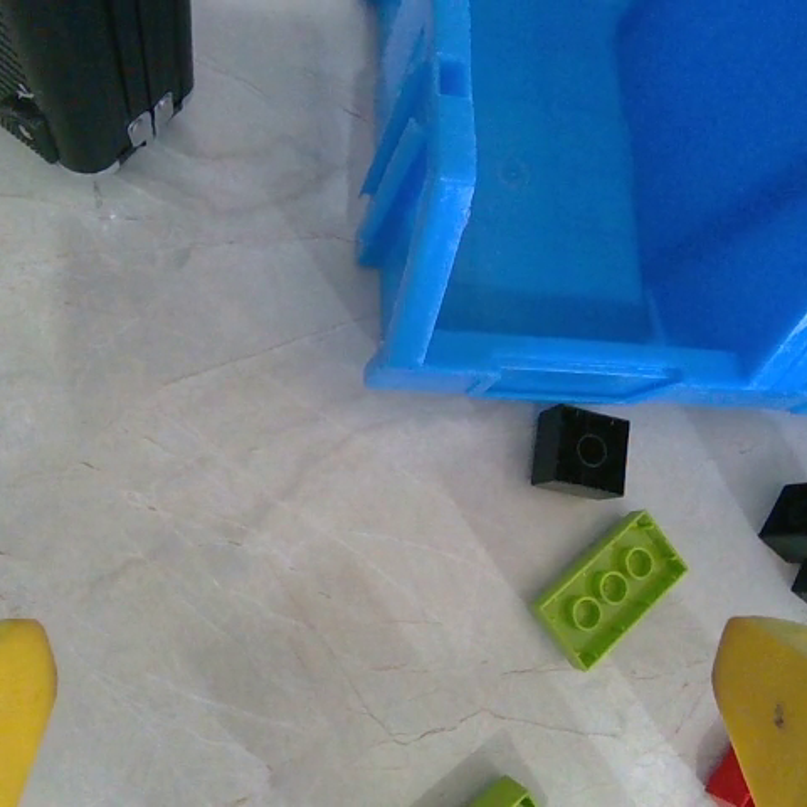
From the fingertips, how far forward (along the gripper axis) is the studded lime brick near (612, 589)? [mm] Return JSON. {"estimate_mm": 141}
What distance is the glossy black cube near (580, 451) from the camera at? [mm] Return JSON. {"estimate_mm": 264}
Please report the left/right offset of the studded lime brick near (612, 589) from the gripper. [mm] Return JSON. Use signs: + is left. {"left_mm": -96}
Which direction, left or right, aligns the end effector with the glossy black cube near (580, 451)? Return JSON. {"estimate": "right"}
